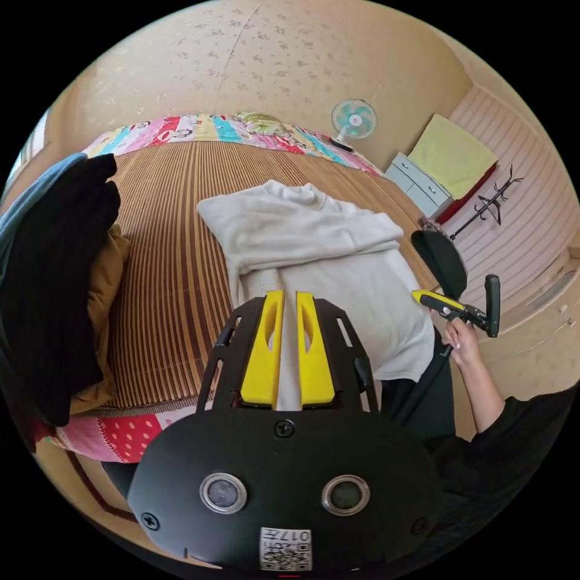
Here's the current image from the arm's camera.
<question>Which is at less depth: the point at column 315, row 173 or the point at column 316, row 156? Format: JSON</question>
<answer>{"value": "point at column 315, row 173"}</answer>
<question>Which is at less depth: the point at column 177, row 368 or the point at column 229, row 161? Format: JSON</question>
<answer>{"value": "point at column 177, row 368"}</answer>
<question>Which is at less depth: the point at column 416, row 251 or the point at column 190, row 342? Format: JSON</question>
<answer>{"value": "point at column 190, row 342"}</answer>
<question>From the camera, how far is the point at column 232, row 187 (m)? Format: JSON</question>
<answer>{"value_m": 0.501}</answer>
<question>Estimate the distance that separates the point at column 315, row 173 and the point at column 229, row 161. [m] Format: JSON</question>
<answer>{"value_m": 0.464}</answer>
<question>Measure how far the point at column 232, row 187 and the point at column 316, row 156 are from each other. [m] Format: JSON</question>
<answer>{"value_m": 0.913}</answer>
